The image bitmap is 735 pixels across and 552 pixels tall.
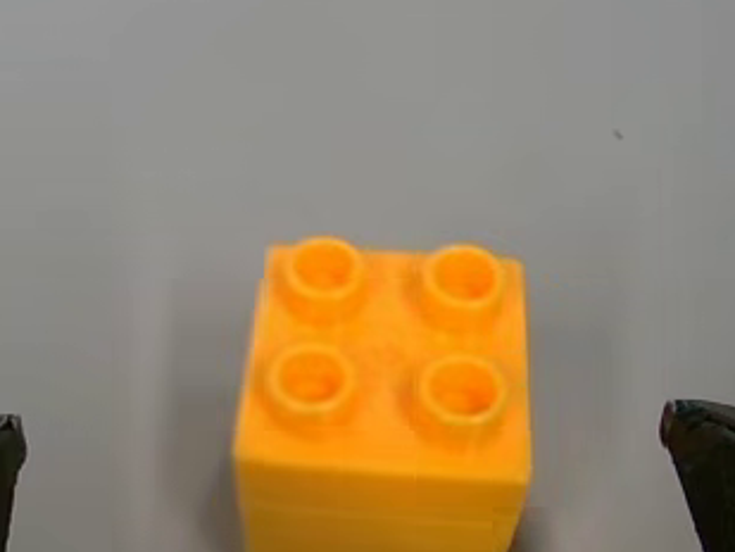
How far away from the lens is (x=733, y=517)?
0.294 feet

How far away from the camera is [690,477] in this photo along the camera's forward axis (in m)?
0.099

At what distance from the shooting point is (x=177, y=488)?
0.137 meters

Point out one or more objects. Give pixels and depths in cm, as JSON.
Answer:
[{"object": "cube", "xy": [386, 427], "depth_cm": 10.8}]

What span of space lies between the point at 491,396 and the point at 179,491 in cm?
5.4

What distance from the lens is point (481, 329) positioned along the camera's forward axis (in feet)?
0.382

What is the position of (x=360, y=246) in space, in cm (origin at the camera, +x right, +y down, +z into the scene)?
(-0.2, -0.5, 16.7)

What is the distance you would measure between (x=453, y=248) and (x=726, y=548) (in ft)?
0.155

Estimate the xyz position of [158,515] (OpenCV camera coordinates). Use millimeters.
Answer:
(-31, 36, 135)

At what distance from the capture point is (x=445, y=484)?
0.106 m

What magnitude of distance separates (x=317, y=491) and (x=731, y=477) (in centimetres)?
4.4

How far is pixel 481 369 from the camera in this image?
0.359 ft

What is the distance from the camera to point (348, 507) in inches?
4.37

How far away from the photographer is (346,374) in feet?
0.353

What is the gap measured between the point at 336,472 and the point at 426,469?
0.033ft
